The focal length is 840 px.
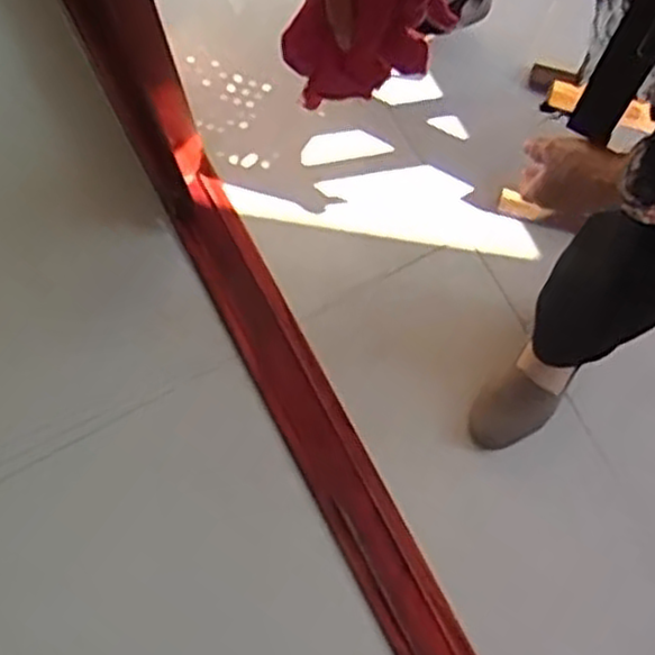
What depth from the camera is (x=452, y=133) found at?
1252 millimetres

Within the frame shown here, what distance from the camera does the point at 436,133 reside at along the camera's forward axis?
1247 mm

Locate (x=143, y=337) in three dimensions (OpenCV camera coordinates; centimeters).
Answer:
(-28.5, 1.6, 129.4)

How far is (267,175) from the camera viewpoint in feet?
4.05

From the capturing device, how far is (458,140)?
1.25 m

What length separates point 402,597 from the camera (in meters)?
1.09

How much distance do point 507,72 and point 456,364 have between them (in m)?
0.46

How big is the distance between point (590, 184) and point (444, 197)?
0.64 m

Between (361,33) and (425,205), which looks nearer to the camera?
(361,33)

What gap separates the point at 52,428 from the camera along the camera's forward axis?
4.019ft

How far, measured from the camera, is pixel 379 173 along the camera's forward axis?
48.25 inches

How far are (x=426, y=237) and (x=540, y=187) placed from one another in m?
0.59

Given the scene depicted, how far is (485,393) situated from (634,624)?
89.6 cm

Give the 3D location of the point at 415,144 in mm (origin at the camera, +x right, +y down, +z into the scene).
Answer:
(131, -274, 1244)

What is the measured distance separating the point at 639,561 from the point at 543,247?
36.94 inches

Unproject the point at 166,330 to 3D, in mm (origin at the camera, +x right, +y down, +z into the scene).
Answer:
(-249, 5, 1297)

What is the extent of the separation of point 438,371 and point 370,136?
37.7 centimetres

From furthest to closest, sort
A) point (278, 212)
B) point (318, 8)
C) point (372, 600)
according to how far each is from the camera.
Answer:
point (278, 212), point (372, 600), point (318, 8)

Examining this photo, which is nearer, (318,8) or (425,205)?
(318,8)

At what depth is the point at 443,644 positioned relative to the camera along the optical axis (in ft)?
3.59

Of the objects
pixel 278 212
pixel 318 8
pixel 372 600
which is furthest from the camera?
pixel 278 212

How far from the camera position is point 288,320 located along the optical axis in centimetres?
116.1
